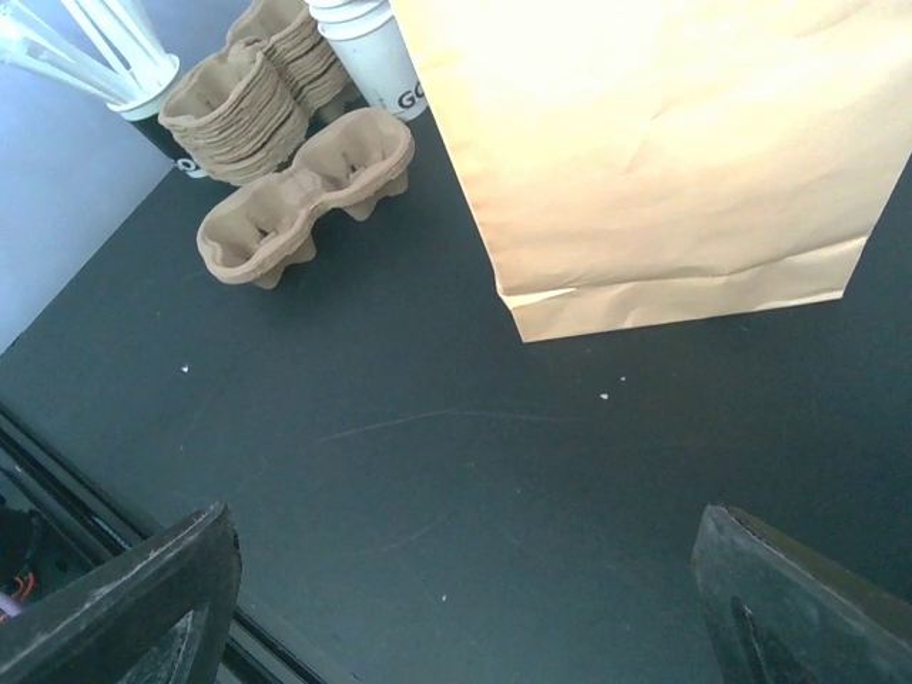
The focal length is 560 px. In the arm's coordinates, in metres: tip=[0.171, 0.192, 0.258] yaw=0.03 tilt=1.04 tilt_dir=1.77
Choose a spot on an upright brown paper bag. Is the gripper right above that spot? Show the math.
Upright brown paper bag: at (641, 143)
Where the gripper would land: (591, 646)
Offset right in the image ≈ 0.060 m
Offset up in the image ≈ 0.186 m
Image right, in the arm's axes = (cos(yaw), sin(yaw)) = (cos(0.03), sin(0.03)) = (1.000, 0.030)
Image up, in the arm's axes = (-sin(yaw), cos(yaw)) = (-0.030, 1.000)
Move = offset right · image right + offset up · image up = 0.060 · (1.000, 0.030) + 0.186 · (-0.030, 1.000) = (0.054, 0.188) m
Target = tip + move = (0.171, 0.192) + (0.054, 0.188) = (0.225, 0.380) m
Distance to move = √(0.054² + 0.188²) = 0.196 m
Lined up (within 0.02 m)? 0.196 ≥ 0.02, so no
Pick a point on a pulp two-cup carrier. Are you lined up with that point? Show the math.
Pulp two-cup carrier: at (307, 200)
Where the gripper would land: (591, 646)
Offset right in the image ≈ -0.199 m
Offset up in the image ≈ 0.345 m
Image right, in the arm's axes = (cos(yaw), sin(yaw)) = (cos(0.03), sin(0.03)) = (1.000, 0.030)
Image up, in the arm's axes = (-sin(yaw), cos(yaw)) = (-0.030, 1.000)
Move = offset right · image right + offset up · image up = -0.199 · (1.000, 0.030) + 0.345 · (-0.030, 1.000) = (-0.209, 0.339) m
Target = tip + move = (0.171, 0.192) + (-0.209, 0.339) = (-0.038, 0.531) m
Distance to move = √((-0.209)² + 0.339²) = 0.398 m
Lined up (within 0.02 m)? 0.398 ≥ 0.02, so no
